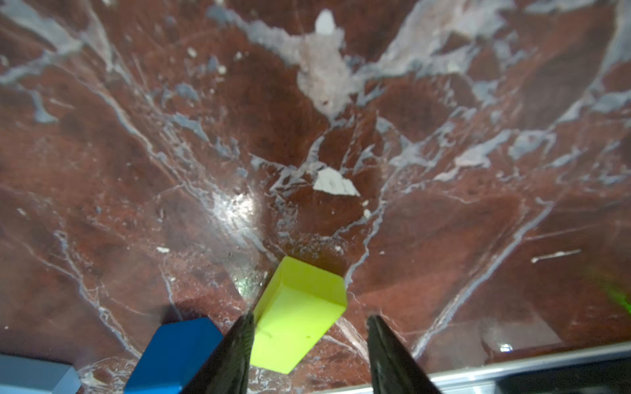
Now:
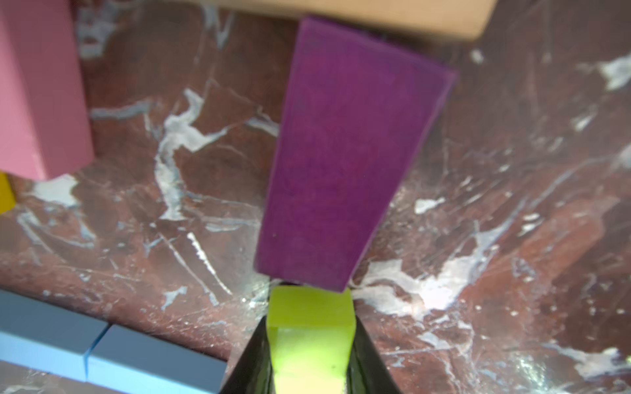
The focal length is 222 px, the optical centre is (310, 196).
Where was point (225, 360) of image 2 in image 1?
out of view
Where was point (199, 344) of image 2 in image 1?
out of view
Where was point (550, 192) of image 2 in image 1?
out of view
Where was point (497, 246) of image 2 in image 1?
out of view
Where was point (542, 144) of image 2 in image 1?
out of view
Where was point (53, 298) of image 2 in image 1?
out of view
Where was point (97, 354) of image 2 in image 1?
out of view
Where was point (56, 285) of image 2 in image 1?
out of view
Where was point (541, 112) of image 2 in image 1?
out of view
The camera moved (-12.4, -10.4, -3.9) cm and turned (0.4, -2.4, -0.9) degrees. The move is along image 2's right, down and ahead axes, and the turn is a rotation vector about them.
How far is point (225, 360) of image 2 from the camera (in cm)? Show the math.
In image 1: out of view, so can't triangulate
Estimated depth ≈ 12.4 cm
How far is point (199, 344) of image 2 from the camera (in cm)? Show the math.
In image 1: out of view, so can't triangulate
Estimated depth ≈ 11.8 cm
